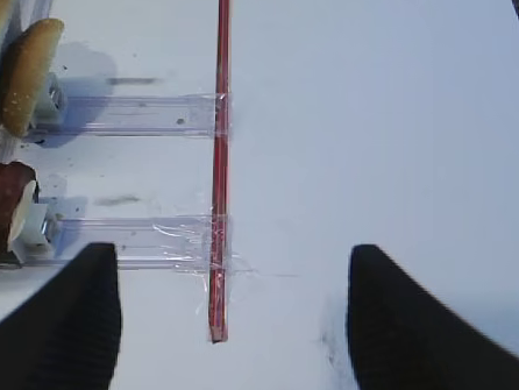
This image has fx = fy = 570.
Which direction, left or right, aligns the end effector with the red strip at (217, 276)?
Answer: left
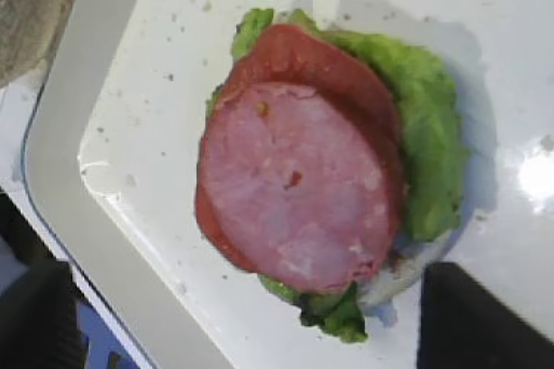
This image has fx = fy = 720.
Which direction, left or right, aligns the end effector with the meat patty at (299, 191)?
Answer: right
